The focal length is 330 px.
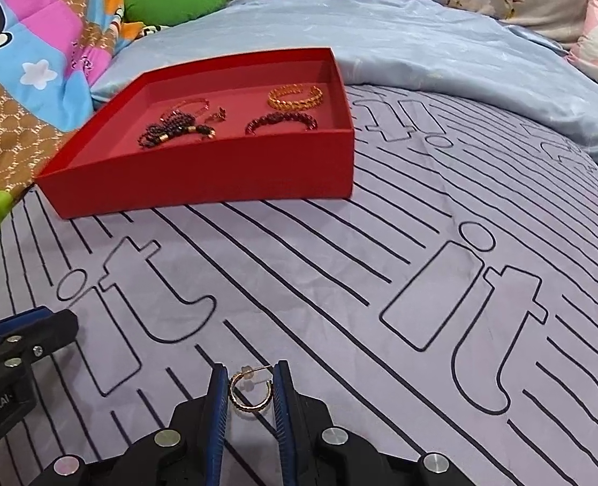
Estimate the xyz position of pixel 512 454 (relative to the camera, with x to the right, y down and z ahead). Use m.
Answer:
(0.100, 0.086, 0.102)

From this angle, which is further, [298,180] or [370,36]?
[370,36]

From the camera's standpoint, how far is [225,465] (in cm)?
11.0

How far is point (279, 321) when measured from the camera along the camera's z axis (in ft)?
0.515

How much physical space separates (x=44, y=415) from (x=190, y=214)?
15.8cm

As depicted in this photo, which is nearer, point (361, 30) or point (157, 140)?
point (157, 140)

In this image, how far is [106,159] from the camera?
19.1cm

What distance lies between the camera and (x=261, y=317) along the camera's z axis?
0.522 feet

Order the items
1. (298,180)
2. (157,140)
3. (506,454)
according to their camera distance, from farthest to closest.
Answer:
(157,140) > (298,180) > (506,454)

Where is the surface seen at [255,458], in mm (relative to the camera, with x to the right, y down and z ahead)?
(-16, 86, 113)

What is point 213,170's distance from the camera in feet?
0.661

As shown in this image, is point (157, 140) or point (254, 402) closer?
point (254, 402)

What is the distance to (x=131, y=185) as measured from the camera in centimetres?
21.0

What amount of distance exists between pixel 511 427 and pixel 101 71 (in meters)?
0.664

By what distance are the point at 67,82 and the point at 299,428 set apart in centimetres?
58.3

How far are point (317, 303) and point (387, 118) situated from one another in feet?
0.725

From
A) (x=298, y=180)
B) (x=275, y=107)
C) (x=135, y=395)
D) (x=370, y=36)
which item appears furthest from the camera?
(x=370, y=36)

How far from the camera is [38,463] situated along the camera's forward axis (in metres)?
0.101

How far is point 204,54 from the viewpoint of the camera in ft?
1.334

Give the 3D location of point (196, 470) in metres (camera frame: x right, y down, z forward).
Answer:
(-0.022, 0.052, 0.060)

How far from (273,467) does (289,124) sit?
27.4cm

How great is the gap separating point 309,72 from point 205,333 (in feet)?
1.102

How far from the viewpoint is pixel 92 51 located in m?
0.458
